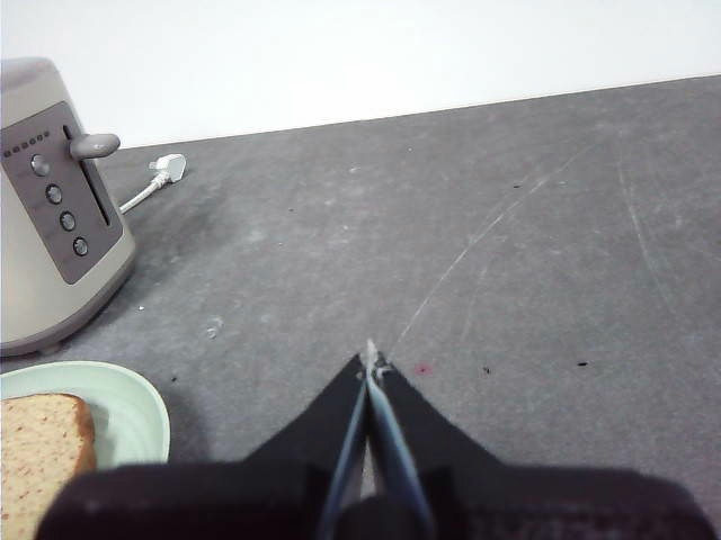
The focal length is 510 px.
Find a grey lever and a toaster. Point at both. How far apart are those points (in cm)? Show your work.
Grey lever: at (86, 146), depth ≈ 36.3 cm
Toaster: at (69, 244), depth ≈ 36.0 cm
Offset in the image plane ≈ 7.1 cm
Depth offset = 36.3 - 36.0 = 0.3 cm
Total distance = √(offset in the image plane² + depth offset²) = √(7.1² + 0.3²) = 7.1 cm
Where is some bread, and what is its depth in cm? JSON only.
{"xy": [49, 432], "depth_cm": 27.4}
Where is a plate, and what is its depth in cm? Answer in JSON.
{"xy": [128, 411], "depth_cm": 29.6}
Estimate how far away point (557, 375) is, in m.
0.285
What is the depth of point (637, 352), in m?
0.291
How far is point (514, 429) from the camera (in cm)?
25.9
